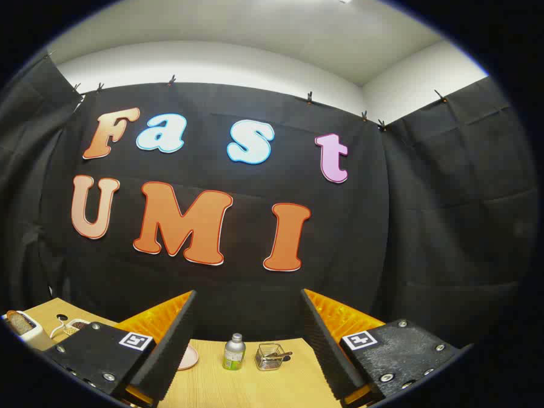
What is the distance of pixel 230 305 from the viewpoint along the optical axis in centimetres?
66.9

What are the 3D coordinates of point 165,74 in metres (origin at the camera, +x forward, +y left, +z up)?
(1.083, 0.806, 1.218)

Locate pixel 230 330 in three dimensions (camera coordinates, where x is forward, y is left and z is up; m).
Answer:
(0.638, 0.155, -0.589)

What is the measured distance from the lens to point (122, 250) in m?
0.618

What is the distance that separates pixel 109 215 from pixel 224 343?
2.521ft

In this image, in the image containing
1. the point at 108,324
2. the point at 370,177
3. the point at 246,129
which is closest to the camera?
the point at 108,324

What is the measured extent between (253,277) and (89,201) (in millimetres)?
834

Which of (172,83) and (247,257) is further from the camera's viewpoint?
(172,83)

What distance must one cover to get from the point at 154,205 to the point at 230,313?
58.1 centimetres

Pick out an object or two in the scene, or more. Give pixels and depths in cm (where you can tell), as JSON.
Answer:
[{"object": "wooden table", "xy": [246, 391]}, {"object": "small wire basket", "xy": [270, 357]}, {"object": "white cable", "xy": [61, 326]}, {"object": "pinkish plate", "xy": [189, 357]}, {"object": "white toaster", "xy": [23, 328]}, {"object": "green label", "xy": [234, 358], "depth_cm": 36.6}]

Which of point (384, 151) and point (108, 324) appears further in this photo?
point (384, 151)

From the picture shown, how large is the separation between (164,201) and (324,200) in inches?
26.85

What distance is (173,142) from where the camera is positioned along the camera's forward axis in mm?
784

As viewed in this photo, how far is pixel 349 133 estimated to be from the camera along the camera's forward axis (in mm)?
1077

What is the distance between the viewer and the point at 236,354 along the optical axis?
37.1 cm

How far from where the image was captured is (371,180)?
1008 mm

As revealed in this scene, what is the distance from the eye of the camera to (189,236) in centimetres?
70.1

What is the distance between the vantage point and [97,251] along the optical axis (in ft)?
1.918
